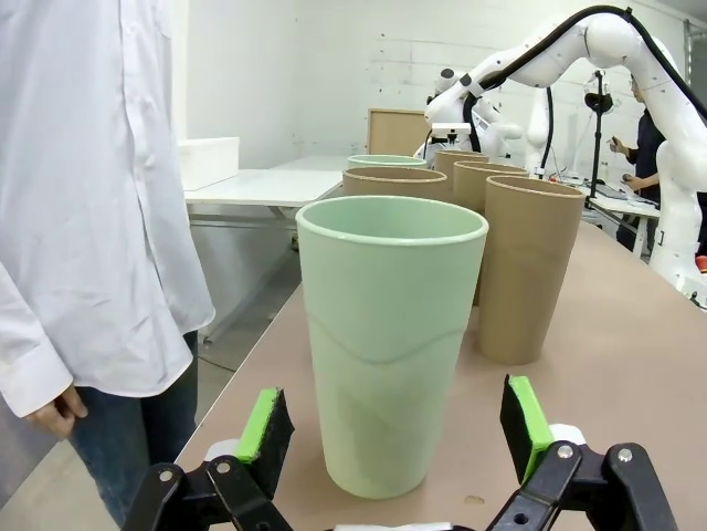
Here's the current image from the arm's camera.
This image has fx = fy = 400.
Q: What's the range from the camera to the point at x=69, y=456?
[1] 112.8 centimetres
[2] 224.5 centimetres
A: 1
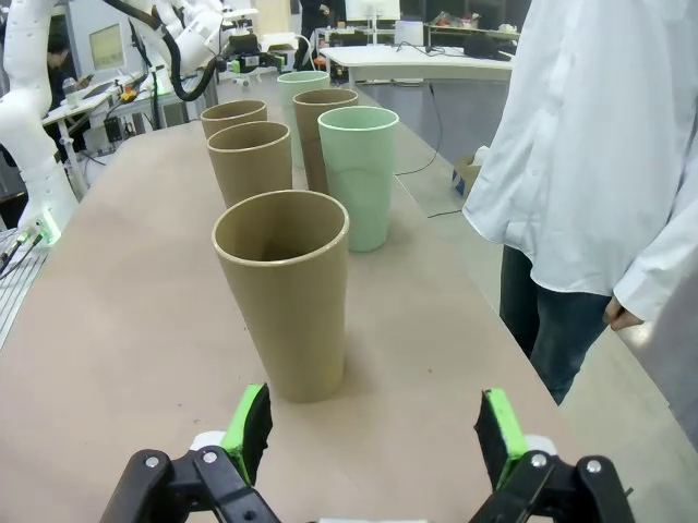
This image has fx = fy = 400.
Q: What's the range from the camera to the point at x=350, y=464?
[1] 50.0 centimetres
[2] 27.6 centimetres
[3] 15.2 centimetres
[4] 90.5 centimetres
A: 2
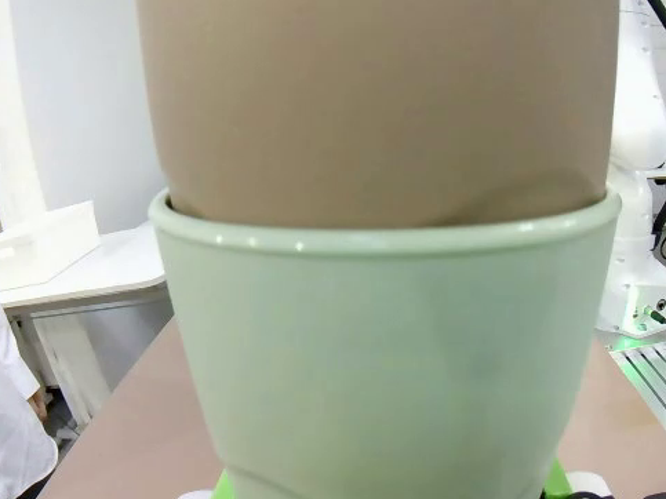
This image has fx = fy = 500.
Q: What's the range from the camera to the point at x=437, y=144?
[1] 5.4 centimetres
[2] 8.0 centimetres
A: 1
